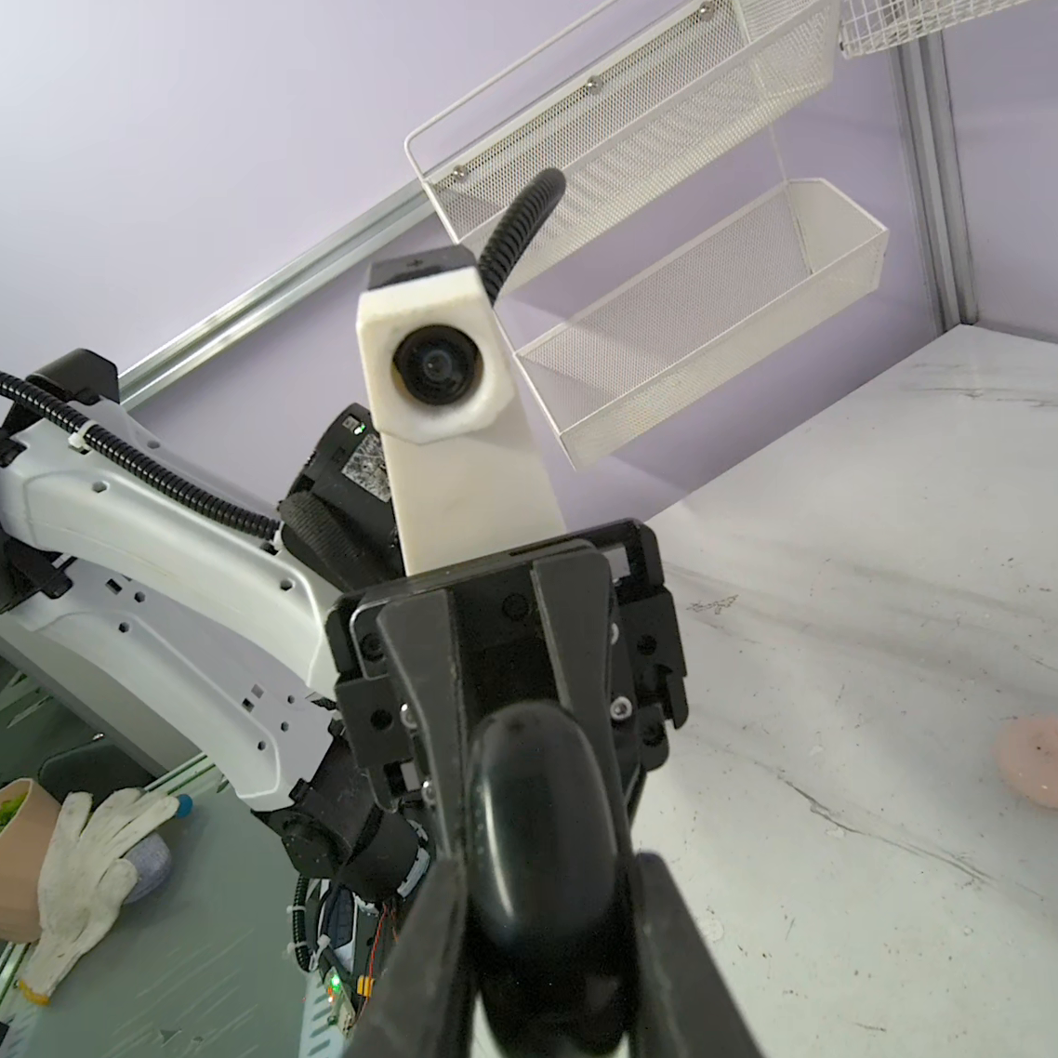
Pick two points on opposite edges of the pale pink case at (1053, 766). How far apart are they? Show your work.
Real size: about 5.2 cm
Edge pixels: (1053, 717), (1053, 809)
Size in pixels = 809 - 717 = 92 px
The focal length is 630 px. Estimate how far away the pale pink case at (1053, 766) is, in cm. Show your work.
Depth = focal length * real size / size in pixels = 630 * 5.2 / 92 = 35.6 cm
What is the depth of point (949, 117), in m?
0.632
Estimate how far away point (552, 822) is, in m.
0.080
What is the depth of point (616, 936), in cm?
7.8
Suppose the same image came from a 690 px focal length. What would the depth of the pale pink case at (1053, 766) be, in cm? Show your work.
Depth = focal length * real size / size in pixels = 690 * 5.2 / 92 = 39.0 cm
